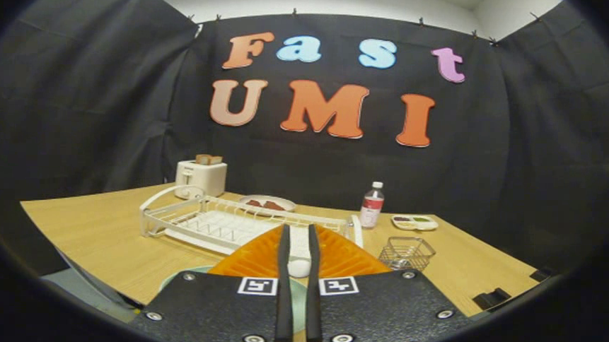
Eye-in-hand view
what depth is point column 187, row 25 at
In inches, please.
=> around 36.3 inches
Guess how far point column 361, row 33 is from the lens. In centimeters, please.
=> around 85.9 centimeters
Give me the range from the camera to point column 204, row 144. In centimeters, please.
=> around 99.3 centimeters
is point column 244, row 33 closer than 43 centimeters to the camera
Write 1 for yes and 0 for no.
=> 0
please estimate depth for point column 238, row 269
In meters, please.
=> around 0.087 meters
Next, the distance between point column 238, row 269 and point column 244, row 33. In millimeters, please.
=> around 1220 millimeters
